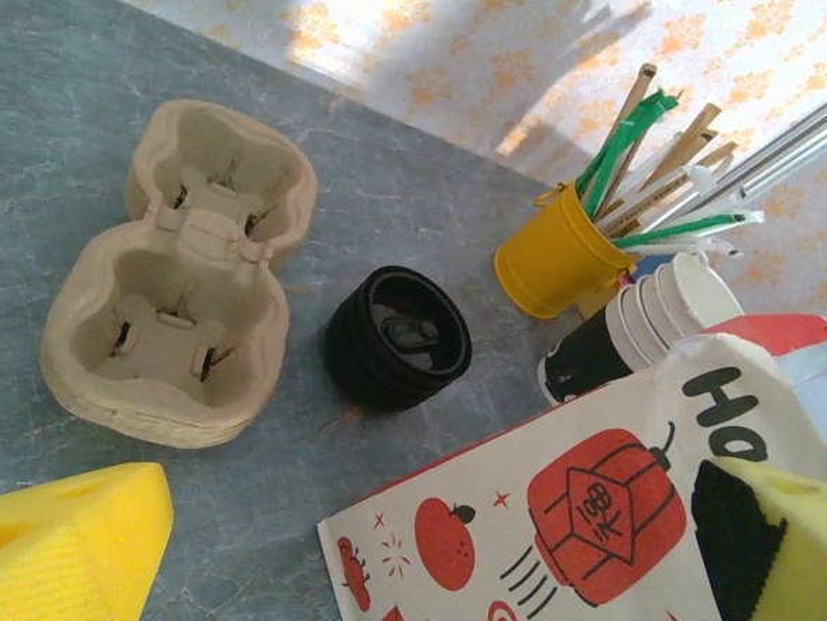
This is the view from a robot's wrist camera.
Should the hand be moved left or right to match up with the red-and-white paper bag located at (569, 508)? right
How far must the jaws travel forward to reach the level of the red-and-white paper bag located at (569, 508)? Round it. 3 inches
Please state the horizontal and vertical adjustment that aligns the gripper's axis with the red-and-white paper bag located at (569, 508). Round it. right 2 inches, down 3 inches
